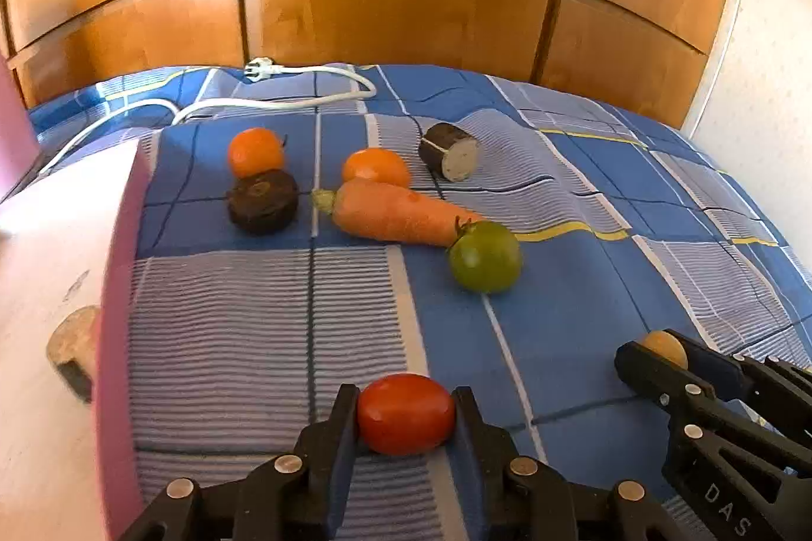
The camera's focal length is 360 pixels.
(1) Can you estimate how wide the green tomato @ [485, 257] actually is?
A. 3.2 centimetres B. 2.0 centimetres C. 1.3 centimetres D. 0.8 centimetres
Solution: A
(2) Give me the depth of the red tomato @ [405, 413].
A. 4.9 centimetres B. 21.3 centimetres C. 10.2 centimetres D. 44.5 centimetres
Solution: C
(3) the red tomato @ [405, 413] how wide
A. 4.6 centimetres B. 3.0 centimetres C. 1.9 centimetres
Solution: B
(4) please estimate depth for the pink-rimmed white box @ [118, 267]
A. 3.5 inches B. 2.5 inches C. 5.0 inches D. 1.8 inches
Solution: C
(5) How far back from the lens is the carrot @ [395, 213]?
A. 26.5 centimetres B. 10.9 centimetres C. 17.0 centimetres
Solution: C
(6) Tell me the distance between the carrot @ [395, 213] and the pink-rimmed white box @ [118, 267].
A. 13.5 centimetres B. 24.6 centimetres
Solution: A
